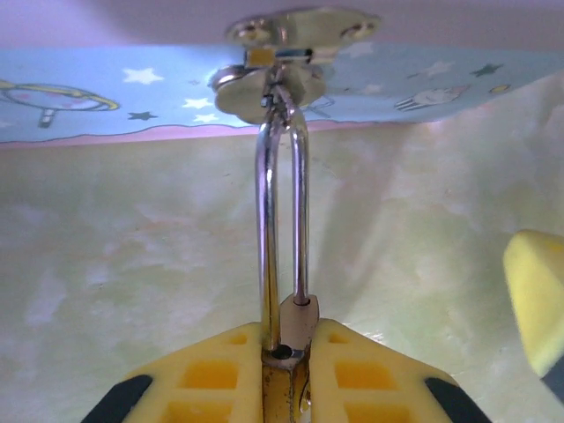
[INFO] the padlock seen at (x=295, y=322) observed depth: 8.5 centimetres
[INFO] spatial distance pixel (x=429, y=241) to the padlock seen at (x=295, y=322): 6.8 centimetres
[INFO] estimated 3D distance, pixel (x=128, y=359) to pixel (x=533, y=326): 11.8 centimetres
